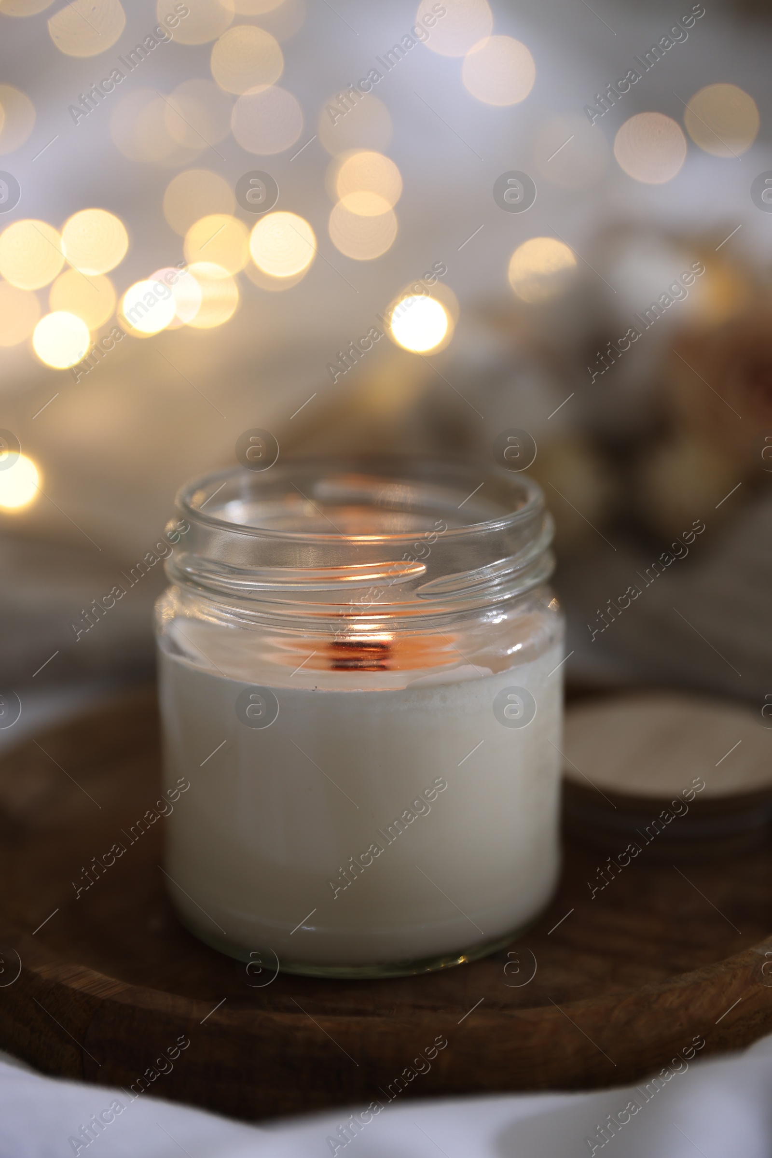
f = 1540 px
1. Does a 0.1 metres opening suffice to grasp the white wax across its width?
Yes.
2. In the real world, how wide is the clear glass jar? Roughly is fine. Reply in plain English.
From the image, the width of the clear glass jar is estimated at 0.07 metres.
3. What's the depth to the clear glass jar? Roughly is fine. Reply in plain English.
The image puts the clear glass jar at a depth of 0.25 metres.
